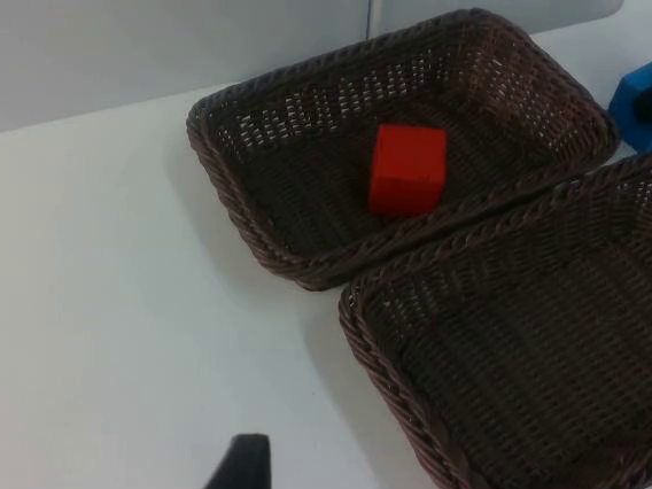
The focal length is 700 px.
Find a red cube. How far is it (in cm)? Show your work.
Location: (410, 169)
Opposite edges: (371, 167), (445, 175)
Size in the image = √((445 − 371)² + (175 − 167)²) = 74 px
Real size ≈ 5.3 cm
Distance from the camera = focal length × real size / size in the image = 700 × 5.3 / 74 = 50.1 cm
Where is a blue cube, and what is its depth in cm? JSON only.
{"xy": [635, 106], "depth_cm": 57.8}
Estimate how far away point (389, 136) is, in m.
0.526
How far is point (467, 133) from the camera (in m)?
0.601
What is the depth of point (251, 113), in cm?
56.7
